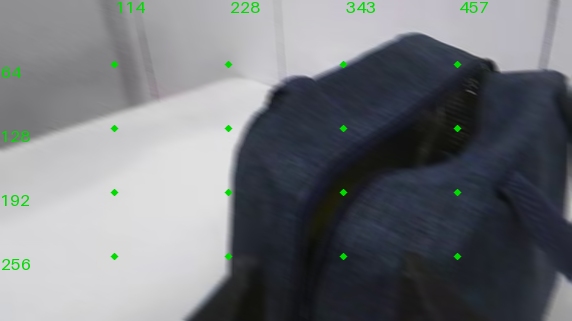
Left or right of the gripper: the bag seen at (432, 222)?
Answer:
right
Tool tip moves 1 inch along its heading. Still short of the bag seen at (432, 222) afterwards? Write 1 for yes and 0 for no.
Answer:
1
